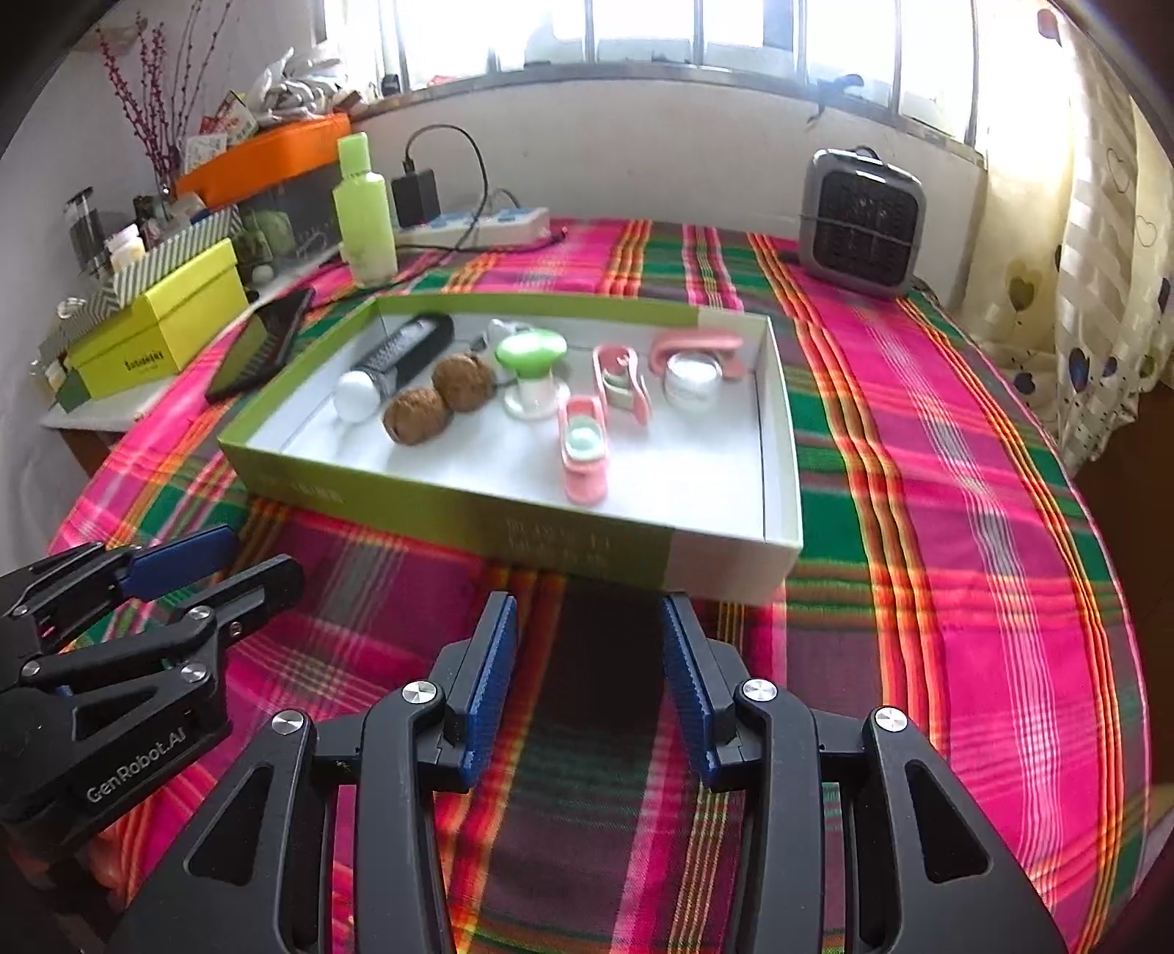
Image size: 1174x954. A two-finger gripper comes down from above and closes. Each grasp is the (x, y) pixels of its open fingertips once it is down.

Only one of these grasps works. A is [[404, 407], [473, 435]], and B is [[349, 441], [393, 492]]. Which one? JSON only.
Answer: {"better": "A", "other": "misses"}

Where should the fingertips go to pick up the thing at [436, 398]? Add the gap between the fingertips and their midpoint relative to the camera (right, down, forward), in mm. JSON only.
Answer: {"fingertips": [[427, 382], [485, 440]], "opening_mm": 65, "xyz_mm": [-63, -41, 209]}

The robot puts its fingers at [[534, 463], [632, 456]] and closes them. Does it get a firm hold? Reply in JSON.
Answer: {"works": true}

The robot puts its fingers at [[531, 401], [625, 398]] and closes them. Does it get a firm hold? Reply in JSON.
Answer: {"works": false, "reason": "misses"}

